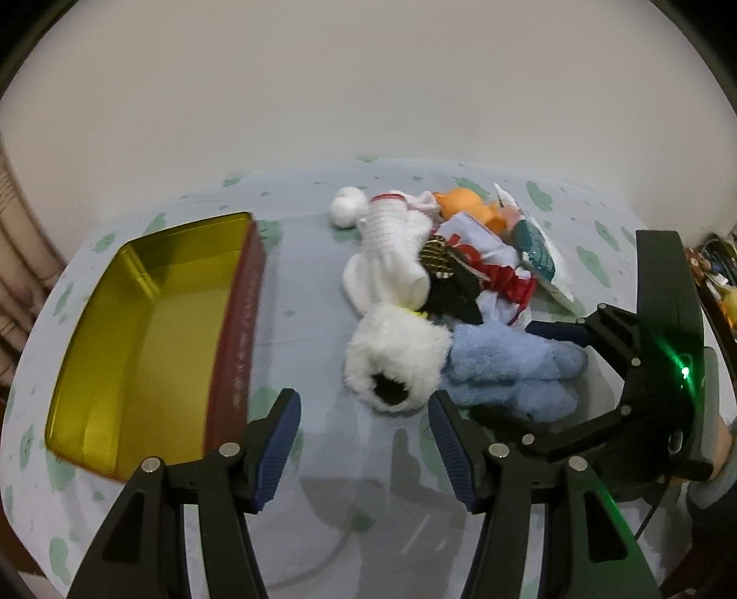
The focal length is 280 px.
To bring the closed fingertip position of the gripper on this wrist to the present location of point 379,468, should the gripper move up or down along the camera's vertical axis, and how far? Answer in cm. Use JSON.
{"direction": "down", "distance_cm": 5.5}

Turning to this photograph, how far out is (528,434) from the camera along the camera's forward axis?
12.6 cm

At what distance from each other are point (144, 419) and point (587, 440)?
29.9 cm

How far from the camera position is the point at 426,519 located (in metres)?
0.13

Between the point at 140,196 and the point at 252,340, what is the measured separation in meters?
0.43

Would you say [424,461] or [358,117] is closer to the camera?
[424,461]

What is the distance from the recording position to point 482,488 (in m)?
0.06

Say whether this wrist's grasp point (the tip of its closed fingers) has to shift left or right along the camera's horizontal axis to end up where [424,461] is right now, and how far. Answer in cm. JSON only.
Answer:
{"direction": "right", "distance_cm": 3.8}

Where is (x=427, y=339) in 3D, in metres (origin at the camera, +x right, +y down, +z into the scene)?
(0.036, 0.012, 0.158)

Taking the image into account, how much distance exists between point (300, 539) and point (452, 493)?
0.310 feet

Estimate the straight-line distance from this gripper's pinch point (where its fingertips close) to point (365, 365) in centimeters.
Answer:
3.4

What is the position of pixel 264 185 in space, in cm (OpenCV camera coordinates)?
(-14.1, -18.8, 35.4)

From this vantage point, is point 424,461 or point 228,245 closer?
point 424,461

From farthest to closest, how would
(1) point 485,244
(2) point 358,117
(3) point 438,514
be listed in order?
1. (2) point 358,117
2. (1) point 485,244
3. (3) point 438,514

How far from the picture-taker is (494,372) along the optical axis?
153 millimetres

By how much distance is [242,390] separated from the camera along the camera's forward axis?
172 mm

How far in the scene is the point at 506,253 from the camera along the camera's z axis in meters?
0.20

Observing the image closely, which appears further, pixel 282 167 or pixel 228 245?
pixel 282 167

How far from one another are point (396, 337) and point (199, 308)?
0.608ft

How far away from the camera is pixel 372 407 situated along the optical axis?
0.583 feet

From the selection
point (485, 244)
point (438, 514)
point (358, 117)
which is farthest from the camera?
point (358, 117)

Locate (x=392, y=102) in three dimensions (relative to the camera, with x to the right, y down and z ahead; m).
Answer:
(0.040, -0.296, 0.306)

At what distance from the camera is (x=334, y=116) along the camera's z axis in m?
0.32

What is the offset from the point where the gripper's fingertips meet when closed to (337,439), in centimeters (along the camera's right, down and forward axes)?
(-1.6, 4.1, 3.4)

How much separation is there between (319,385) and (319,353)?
2.6 cm

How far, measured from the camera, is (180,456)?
153mm

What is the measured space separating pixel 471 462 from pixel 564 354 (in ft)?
0.43
